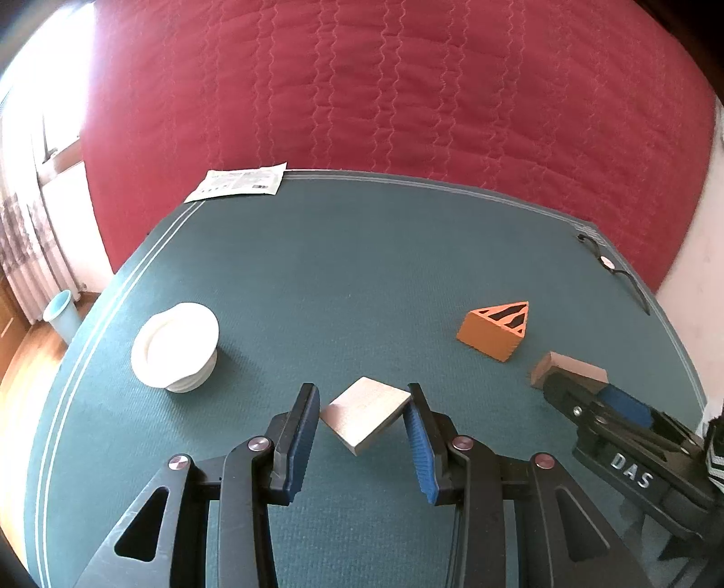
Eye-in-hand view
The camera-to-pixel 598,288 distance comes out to 265 millimetres.
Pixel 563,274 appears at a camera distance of 273 millimetres.
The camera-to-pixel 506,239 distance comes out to 307 millimetres.
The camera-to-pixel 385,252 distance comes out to 259 millimetres.
